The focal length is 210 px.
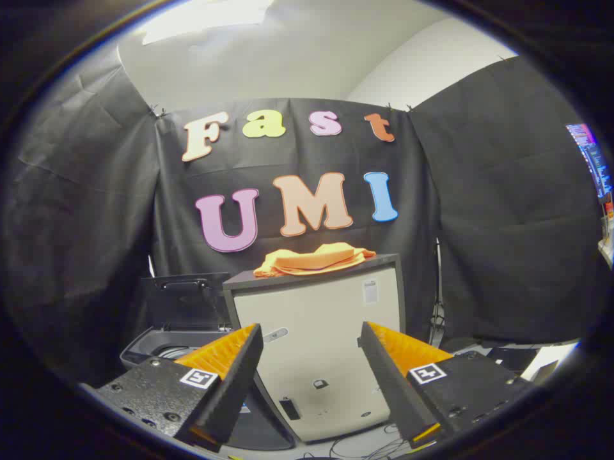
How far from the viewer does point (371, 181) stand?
0.953 metres

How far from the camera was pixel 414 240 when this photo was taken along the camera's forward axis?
0.956m

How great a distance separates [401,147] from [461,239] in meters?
0.682

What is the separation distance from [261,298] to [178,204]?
773 mm

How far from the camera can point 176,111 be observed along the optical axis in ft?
2.804

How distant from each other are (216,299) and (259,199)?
0.501 metres

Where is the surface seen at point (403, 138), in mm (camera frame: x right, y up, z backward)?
(572, 642, -1061)

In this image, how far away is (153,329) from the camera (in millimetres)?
502

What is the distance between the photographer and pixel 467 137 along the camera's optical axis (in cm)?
76.0

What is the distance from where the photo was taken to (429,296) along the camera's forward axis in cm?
100.0

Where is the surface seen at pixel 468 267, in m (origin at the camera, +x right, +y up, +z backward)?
(0.861, -0.220, -0.860)

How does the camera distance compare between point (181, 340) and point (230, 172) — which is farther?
point (230, 172)

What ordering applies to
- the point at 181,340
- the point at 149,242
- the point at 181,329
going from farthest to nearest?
the point at 149,242
the point at 181,329
the point at 181,340

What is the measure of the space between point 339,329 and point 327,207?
24.76 inches

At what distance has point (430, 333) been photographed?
103.9 cm

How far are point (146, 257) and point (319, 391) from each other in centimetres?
83.7

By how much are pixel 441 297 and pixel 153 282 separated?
4.780 ft

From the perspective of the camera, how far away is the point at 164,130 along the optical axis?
824 millimetres

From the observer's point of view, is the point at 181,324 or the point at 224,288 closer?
the point at 224,288

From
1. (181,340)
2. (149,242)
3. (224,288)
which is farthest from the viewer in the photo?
(149,242)

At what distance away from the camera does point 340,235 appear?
911 mm

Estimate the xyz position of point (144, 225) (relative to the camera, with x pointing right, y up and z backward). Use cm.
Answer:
(-66.8, 2.9, -66.8)

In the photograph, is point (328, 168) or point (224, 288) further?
point (328, 168)
